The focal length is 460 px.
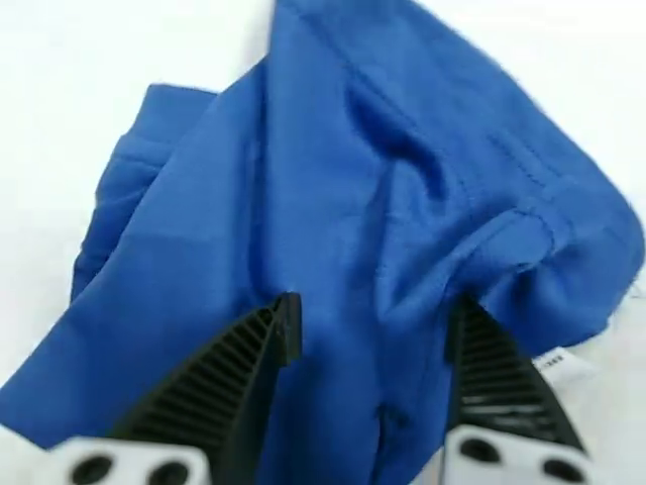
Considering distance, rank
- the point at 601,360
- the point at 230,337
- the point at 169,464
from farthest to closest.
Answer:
the point at 601,360, the point at 230,337, the point at 169,464

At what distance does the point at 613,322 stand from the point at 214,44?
148 mm

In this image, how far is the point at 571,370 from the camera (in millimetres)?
148

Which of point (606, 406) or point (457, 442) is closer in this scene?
point (457, 442)

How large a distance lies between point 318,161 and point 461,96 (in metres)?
0.043

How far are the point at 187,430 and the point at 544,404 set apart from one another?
0.216 ft

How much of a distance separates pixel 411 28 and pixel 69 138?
10.7 centimetres

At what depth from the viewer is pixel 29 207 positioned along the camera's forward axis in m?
0.149

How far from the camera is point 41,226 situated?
0.151 metres

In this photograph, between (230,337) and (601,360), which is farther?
(601,360)

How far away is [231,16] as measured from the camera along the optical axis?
13.1 centimetres

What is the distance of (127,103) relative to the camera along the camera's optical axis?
13.8 centimetres

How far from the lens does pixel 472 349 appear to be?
0.334ft

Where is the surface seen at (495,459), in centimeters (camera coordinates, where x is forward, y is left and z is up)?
(7.5, -3.0, -3.6)

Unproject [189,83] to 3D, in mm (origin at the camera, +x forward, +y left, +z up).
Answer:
(136, 36, 45)

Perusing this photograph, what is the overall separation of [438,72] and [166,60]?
78mm

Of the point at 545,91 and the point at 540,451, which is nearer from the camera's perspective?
the point at 540,451

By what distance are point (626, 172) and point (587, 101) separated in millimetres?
23

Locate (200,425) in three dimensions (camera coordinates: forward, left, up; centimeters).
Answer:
(8.4, 2.0, -3.4)

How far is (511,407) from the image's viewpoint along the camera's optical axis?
0.085 meters

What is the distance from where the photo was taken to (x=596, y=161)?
0.133 metres

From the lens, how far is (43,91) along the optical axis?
139 mm

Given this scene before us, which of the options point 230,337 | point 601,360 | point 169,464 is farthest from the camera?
point 601,360
